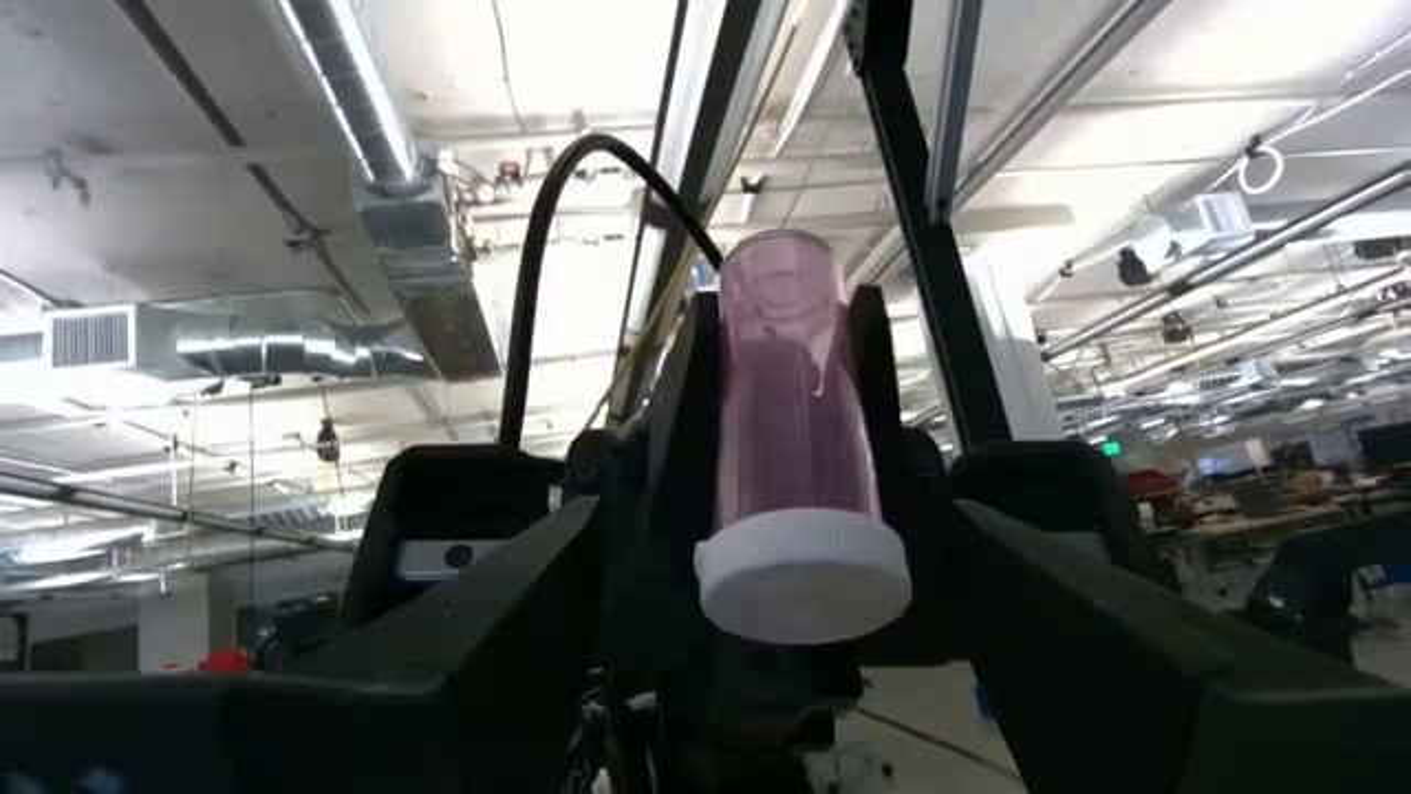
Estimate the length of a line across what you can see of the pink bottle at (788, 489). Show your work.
True span ≈ 6.2 cm
Edges: (747, 242), (814, 642)
Apparent span = √((814 − 747)² + (642 − 242)²) = 406 px
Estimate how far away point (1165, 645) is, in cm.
6.3
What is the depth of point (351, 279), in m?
3.186
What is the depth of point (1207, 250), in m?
3.951
